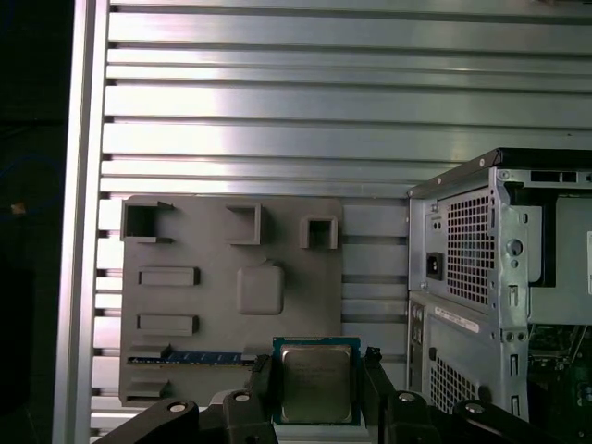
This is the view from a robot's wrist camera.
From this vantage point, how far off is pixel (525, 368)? The camera sees pixel (525, 368) at a depth of 0.201 m.
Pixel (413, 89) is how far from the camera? The depth of pixel (413, 89) is 0.382 m.
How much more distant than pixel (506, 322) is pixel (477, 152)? Relative to the camera, pixel (477, 152) is deeper than pixel (506, 322) by 0.178 m.
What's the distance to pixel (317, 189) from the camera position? The photo places pixel (317, 189) at a depth of 0.378 m.
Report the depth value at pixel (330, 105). The distance from the camera to pixel (330, 105) is 0.382 m.
